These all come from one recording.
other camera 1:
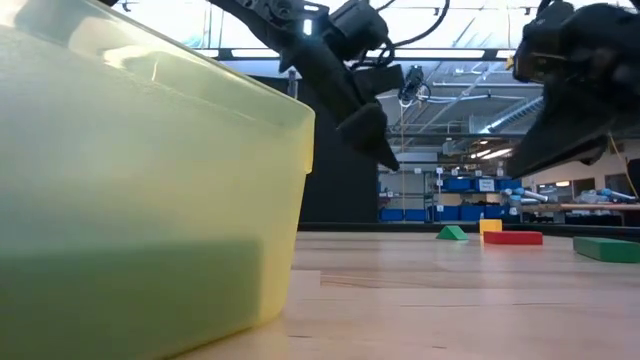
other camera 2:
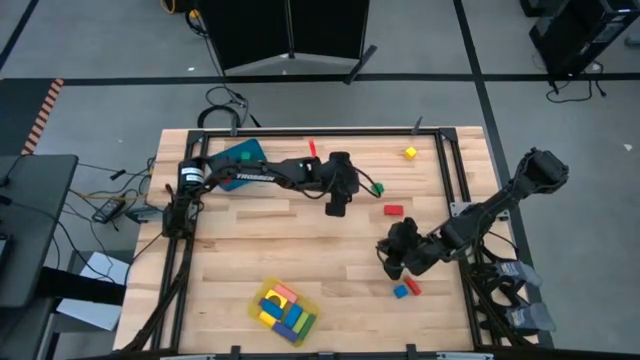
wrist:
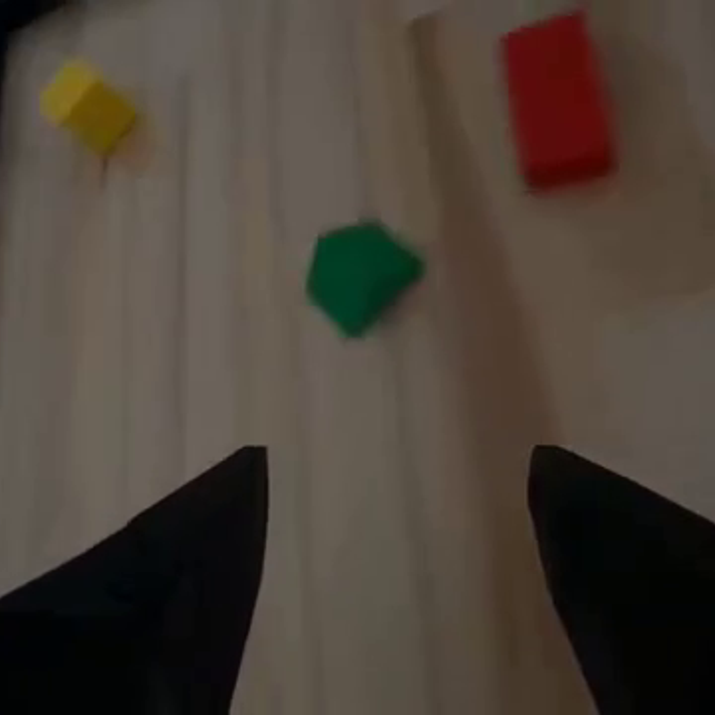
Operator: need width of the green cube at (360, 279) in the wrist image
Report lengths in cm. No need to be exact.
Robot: 4
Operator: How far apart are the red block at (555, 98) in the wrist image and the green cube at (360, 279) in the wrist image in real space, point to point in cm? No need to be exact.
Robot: 9
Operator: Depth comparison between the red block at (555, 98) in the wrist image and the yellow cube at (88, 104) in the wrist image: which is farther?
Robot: yellow cube
